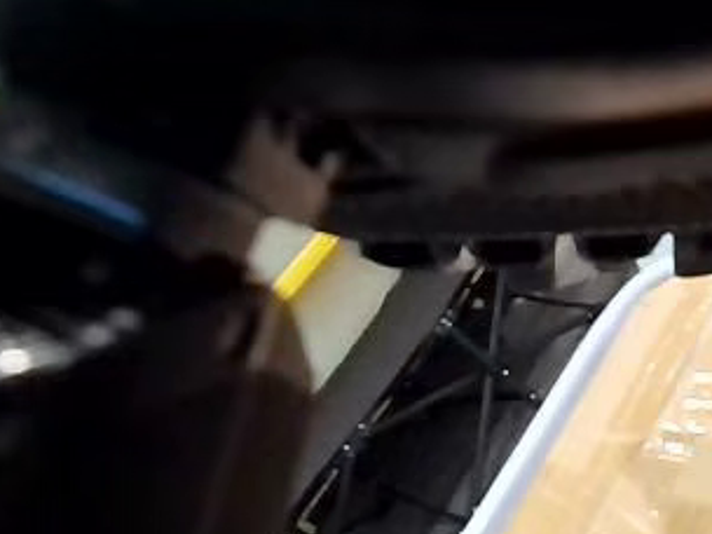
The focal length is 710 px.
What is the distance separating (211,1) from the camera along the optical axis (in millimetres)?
52

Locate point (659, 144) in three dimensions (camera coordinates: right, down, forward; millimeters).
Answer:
(24, -10, 56)

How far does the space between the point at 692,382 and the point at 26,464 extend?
0.684ft

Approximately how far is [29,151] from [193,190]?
0.036 feet

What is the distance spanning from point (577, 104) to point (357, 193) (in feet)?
0.072

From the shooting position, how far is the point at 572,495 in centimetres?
22.6

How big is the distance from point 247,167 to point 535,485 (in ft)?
0.721

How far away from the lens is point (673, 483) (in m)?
0.189

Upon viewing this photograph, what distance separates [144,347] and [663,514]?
0.179 meters

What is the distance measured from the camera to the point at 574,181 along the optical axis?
6.2 centimetres

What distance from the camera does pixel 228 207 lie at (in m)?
0.060

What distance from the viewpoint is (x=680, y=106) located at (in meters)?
0.052

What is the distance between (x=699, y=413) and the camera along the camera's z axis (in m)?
0.198

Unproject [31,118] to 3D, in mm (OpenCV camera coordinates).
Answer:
(-23, -10, 58)

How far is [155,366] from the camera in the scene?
5.2 cm

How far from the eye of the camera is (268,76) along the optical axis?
54 mm

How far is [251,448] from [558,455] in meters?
0.212

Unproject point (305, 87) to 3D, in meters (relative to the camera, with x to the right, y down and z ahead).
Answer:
(-0.003, -0.012, 0.054)
